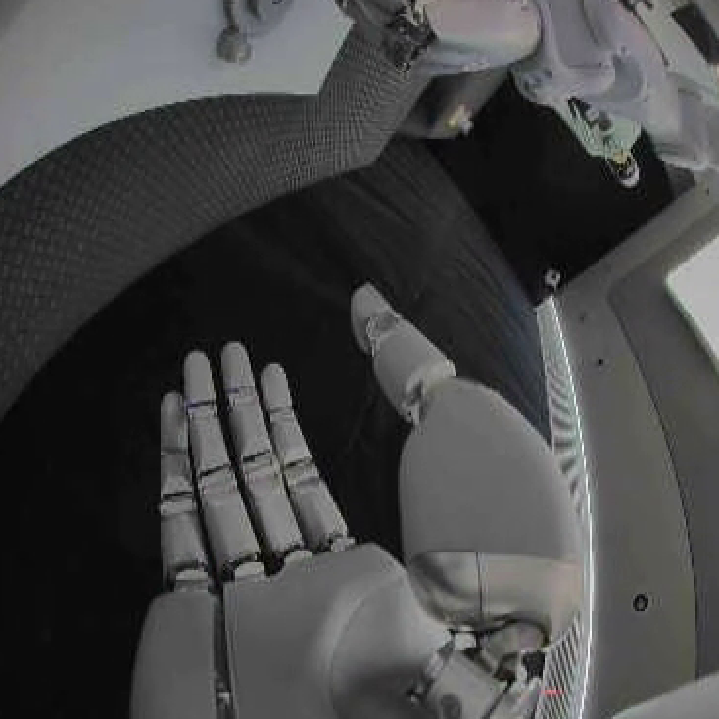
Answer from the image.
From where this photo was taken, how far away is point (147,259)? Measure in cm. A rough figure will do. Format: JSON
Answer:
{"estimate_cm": 21}
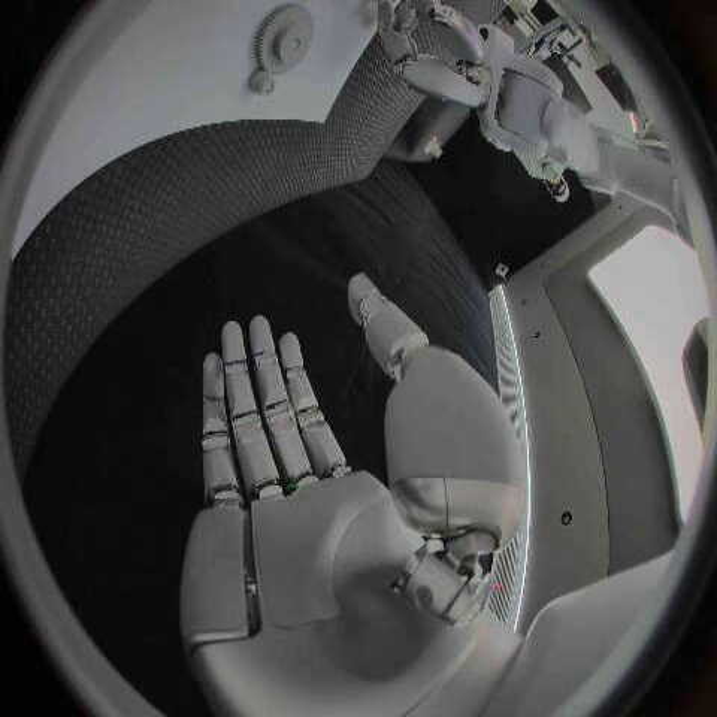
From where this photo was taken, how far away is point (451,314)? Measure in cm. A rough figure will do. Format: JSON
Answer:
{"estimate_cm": 157}
